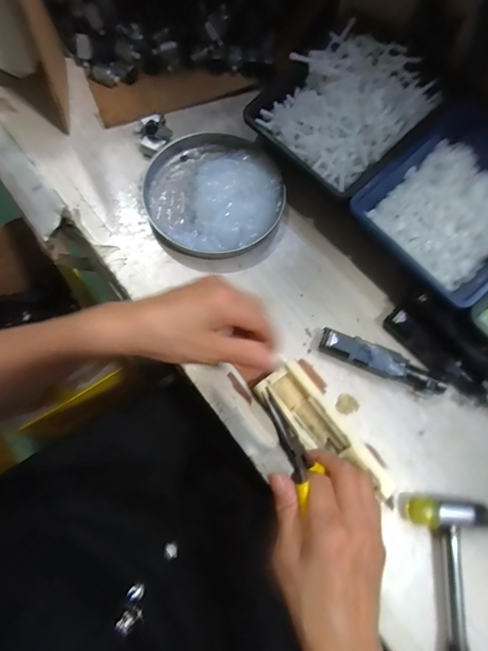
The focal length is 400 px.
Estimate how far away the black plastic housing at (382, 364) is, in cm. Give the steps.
Edges: (321, 337), (446, 388)
Physical size: about 12.6 cm
Apparent size = sqrt((446 - 321)^2 + (388 - 337)^2) = 135 px
Depth = focal length * physical size / apparent size = 400 * 12.6 / 135 = 37.3 cm
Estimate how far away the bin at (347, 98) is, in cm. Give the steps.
Edges: (405, 45), (297, 164)
Physical size: about 16.3 cm
Apparent size = sqrt((405 - 297)^2 + (164 - 45)^2) = 161 px
Depth = focal length * physical size / apparent size = 400 * 16.3 / 161 = 40.5 cm
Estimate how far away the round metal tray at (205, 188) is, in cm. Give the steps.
Edges: (143, 196), (286, 196)
Physical size: about 15.0 cm
Apparent size = 286 - 143 = 143 px
Depth = focal length * physical size / apparent size = 400 * 15.0 / 143 = 42.0 cm
